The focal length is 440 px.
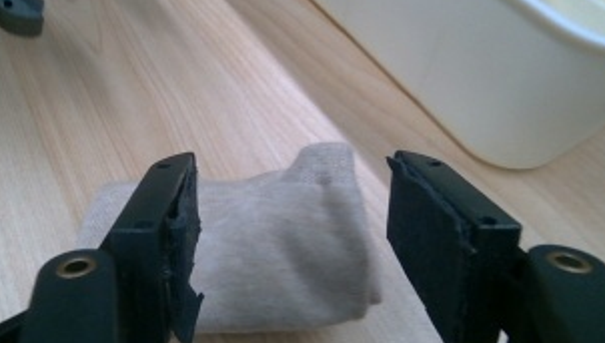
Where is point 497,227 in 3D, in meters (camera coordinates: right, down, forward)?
(0.031, 0.009, 0.073)

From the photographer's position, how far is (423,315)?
0.16 meters

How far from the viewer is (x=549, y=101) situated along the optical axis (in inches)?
6.14

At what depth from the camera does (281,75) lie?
8.60 inches

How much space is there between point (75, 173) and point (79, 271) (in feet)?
0.44

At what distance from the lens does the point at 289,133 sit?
0.655 feet

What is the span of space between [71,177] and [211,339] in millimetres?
92

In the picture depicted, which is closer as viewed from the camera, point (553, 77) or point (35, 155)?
point (553, 77)

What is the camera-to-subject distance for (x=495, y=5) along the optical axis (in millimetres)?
148

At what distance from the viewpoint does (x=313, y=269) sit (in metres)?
0.13

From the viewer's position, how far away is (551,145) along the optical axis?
0.18 m

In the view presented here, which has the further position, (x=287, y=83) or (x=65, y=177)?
(x=287, y=83)

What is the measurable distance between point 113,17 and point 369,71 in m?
0.14

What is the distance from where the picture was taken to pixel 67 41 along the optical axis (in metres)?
0.22

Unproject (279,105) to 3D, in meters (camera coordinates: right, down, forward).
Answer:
(-0.011, -0.032, 0.208)

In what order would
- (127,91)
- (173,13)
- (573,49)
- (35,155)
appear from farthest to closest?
(173,13) > (127,91) > (35,155) > (573,49)

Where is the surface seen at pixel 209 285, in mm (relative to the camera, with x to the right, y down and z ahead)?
(-30, 37, 139)

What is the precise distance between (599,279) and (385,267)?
0.349ft

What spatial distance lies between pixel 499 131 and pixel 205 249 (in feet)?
0.41

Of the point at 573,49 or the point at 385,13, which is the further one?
the point at 385,13

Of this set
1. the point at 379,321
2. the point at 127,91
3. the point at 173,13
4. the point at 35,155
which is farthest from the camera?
the point at 173,13

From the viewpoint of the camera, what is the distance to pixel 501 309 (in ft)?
0.25

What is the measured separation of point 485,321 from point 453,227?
17 millimetres
